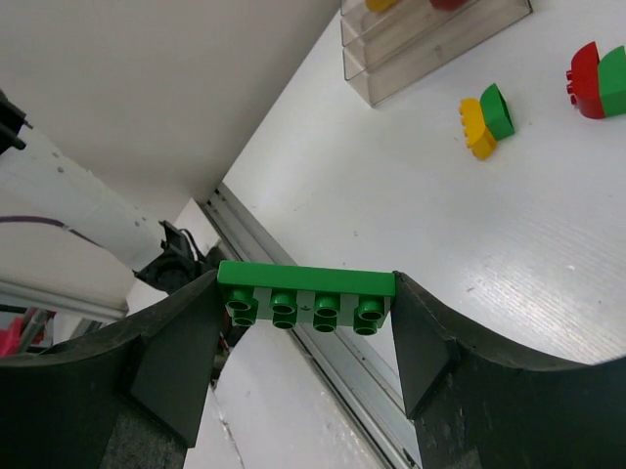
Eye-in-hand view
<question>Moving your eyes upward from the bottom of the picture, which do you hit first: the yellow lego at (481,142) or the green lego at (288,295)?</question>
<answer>The green lego</answer>
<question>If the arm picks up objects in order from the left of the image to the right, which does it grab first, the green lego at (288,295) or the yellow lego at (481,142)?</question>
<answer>The green lego</answer>
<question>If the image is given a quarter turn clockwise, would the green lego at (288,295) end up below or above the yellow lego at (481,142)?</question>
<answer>Above</answer>
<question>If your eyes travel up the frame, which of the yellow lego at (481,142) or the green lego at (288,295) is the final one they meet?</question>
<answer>The yellow lego</answer>
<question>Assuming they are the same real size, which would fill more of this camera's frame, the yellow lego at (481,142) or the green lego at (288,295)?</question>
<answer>The green lego</answer>
